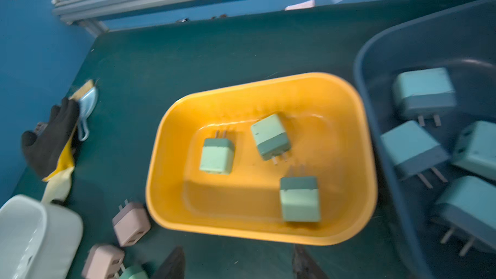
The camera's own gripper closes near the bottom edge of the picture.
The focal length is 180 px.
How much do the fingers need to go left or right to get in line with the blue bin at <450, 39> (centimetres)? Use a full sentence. The horizontal offset in the image from the tool tip to the blue bin at <450, 39> is 22.8cm right.
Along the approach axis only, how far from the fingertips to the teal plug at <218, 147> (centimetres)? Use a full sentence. Along where the gripper points, the separation between its tips and the teal plug at <218, 147> is 17.3cm.
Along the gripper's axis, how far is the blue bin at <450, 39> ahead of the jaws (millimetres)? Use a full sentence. Only counting the approach direction, the blue bin at <450, 39> is forward of the fingertip plane by 170mm.
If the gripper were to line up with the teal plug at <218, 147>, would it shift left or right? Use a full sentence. Relative to the end effector, the teal plug at <218, 147> falls on the left.
